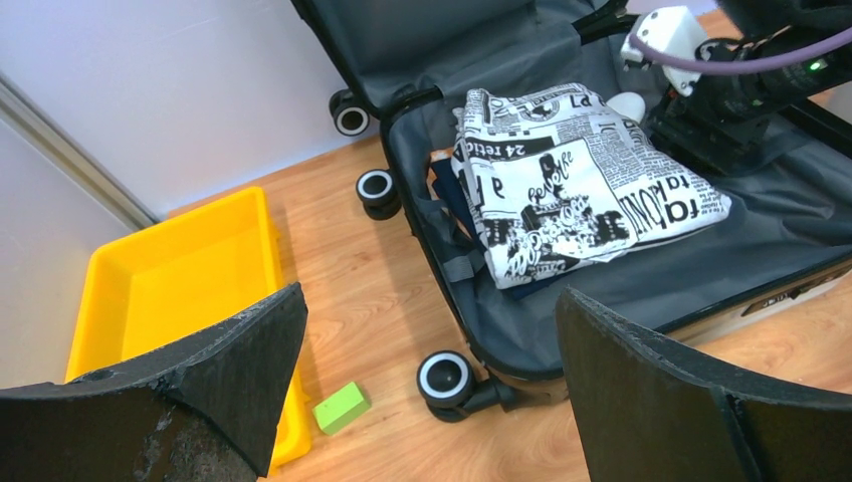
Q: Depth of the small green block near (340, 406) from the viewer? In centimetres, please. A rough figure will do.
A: 43 centimetres
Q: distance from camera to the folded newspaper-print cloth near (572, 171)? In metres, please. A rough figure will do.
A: 0.46 metres
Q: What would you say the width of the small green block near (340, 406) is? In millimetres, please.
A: 33 millimetres
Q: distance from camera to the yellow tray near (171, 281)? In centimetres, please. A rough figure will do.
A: 61 centimetres
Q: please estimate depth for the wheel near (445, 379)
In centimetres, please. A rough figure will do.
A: 40 centimetres
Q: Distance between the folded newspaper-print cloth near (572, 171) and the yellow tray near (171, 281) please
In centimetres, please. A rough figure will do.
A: 55 centimetres
